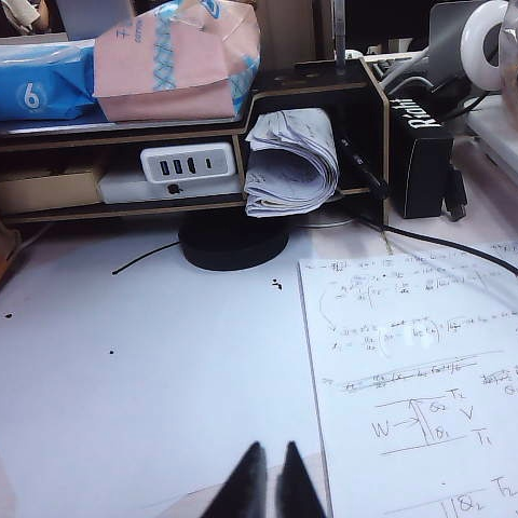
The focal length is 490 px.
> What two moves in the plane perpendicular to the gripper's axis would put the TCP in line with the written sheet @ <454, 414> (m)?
0.081 m right; 0.140 m down.
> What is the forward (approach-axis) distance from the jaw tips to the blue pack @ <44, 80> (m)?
~0.350 m.
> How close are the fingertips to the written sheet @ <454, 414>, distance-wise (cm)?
~20.8 cm.
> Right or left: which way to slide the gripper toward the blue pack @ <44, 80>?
Left.
